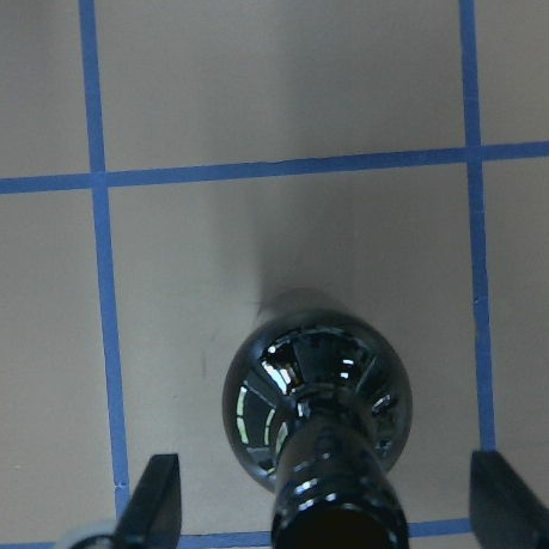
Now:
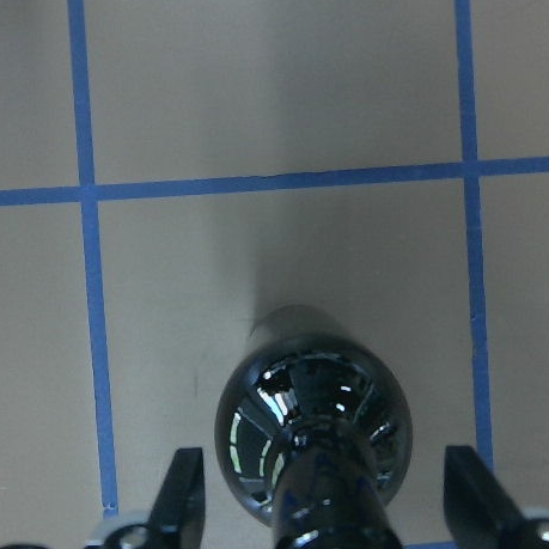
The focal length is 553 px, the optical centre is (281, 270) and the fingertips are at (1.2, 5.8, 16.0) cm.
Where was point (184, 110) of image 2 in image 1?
[193, 98]
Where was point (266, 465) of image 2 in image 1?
[270, 434]
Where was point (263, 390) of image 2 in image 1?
[268, 363]
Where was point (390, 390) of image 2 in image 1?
[392, 364]
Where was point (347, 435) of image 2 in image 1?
[348, 404]
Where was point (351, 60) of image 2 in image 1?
[356, 48]
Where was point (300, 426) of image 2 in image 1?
[303, 394]
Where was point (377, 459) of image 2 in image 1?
[377, 430]
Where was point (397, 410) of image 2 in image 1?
[398, 384]
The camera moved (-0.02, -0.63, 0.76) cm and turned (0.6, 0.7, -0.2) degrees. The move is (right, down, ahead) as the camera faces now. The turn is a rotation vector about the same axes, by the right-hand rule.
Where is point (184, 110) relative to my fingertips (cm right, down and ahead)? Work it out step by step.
Same point in image 1: (193, 98)
Lens distortion: small
Without the rotation = (193, 98) rotated by (-0.6, -0.7, 0.2) degrees = (187, 104)
Shift in y = 104 - 110 = -6 px, too small to triangulate
Depth by eye ≈ 34.7 cm
Right of the camera = (x - centre x) * depth / focal length = (184 - 281) * 34.7 / 553 = -6.1 cm
Down from the camera = (y - centre y) * depth / focal length = (110 - 270) * 34.7 / 553 = -10.0 cm
Offset = (right, down, depth) - fingertips = (-6.1, -10.0, 34.7) - (1.2, 5.8, 16.0) = (-7.3, -15.8, 18.7) cm
If I closed now, would that point be between the fingertips? no
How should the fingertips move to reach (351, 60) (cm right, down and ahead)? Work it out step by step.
Same point in image 1: (356, 48)
Lens distortion: small
Without the rotation = (356, 48) rotated by (-0.6, -0.7, 0.2) degrees = (350, 55)
Shift in y = 55 - 60 = -5 px, too small to triangulate
Depth by eye ≈ 34.7 cm
Right of the camera = (x - centre x) * depth / focal length = (351 - 281) * 34.7 / 553 = 4.4 cm
Down from the camera = (y - centre y) * depth / focal length = (60 - 270) * 34.7 / 553 = -13.2 cm
Offset = (right, down, depth) - fingertips = (4.4, -13.2, 34.7) - (1.2, 5.8, 16.0) = (3.2, -19.0, 18.7) cm
If I closed now, would that point be between the fingertips? no
